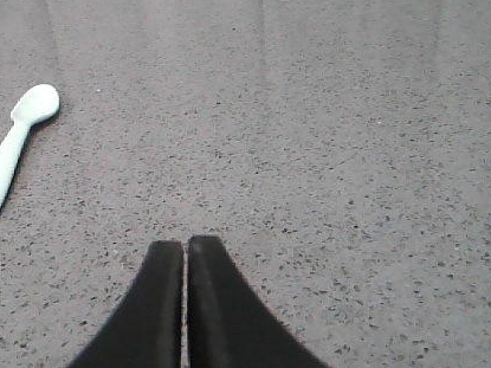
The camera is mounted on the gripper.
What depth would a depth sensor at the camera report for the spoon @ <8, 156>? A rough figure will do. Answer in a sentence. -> Relative to the camera, the spoon @ <8, 156> sits at a depth of 358 mm.
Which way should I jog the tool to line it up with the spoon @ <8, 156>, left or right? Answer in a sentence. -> To center on the spoon @ <8, 156>, the arm must translate left.
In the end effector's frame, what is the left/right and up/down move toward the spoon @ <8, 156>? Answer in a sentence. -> The alignment correction needed for the spoon @ <8, 156> in gripper coordinates is 100 mm left and 75 mm down.
